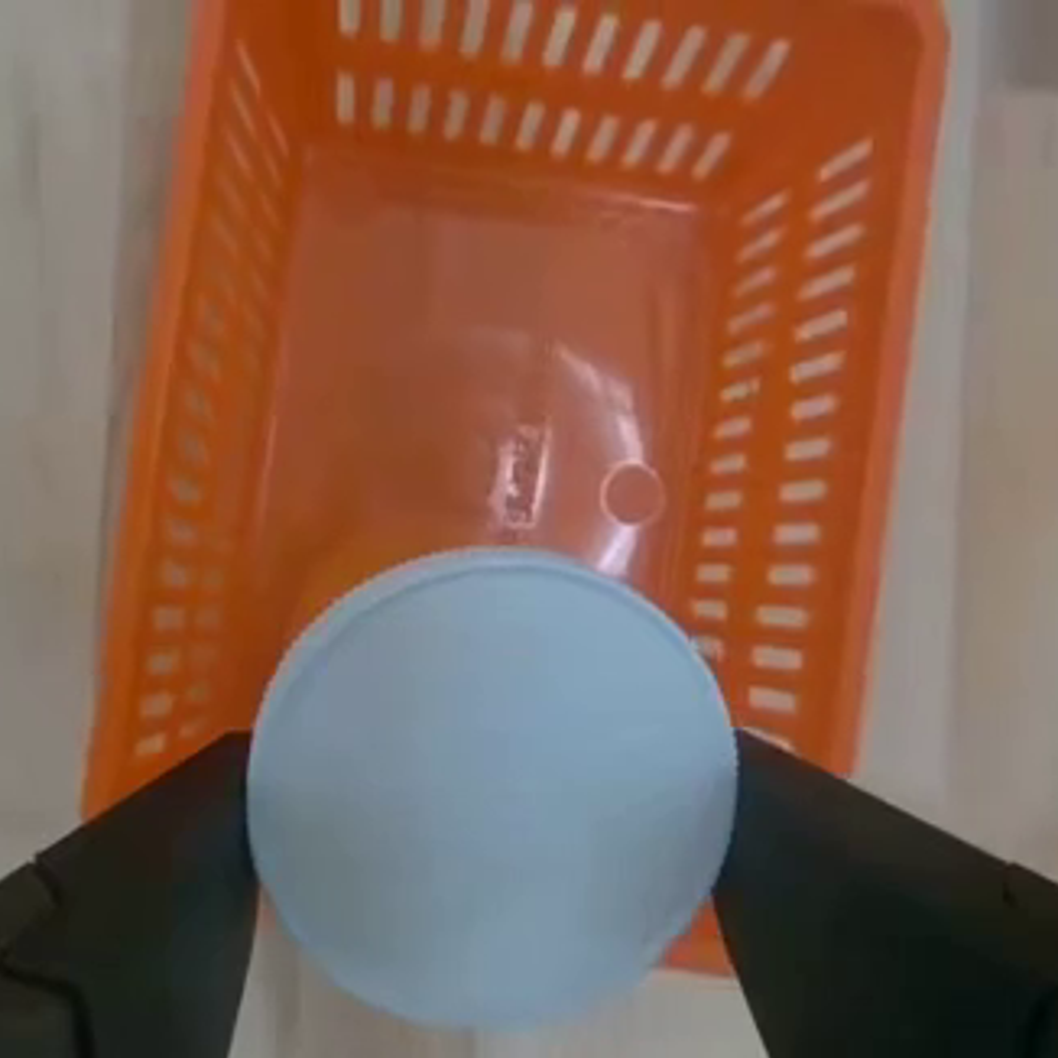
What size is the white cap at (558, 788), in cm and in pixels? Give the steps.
Actual size ≈ 4.3 cm
Edges: (251, 788), (735, 788)
Apparent size = 735 - 251 = 484 px
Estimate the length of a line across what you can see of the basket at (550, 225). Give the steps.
Actual size ≈ 11.1 cm
Edges: (137, 405), (900, 405)
Apparent size = 900 - 137 = 763 px
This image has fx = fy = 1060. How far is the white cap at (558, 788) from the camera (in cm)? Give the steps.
Depth = focal length × actual size / apparent size = 1060 × 4.3 / 484 = 9.4 cm
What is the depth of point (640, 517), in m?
0.213
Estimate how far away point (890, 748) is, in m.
0.217
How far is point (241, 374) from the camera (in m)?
0.194
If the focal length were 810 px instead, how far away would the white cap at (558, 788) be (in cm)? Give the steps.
Depth = focal length × actual size / apparent size = 810 × 4.3 / 484 = 7.2 cm
